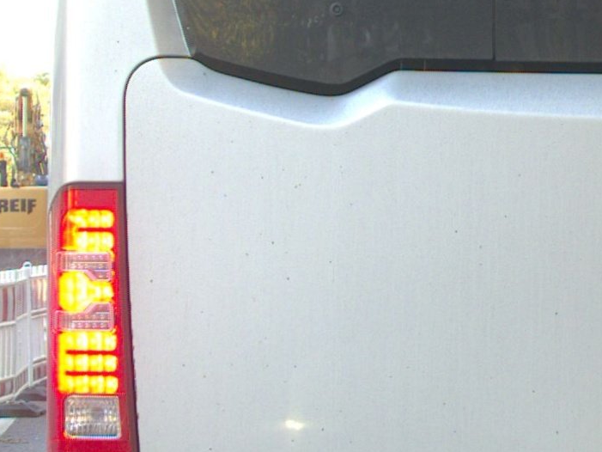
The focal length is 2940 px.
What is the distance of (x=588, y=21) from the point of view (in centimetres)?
581

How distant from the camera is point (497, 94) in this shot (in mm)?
5938

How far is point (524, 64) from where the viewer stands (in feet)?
19.2

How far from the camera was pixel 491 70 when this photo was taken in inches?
231

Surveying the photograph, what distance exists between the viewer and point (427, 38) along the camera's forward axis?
5.84 meters

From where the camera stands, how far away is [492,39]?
586 centimetres
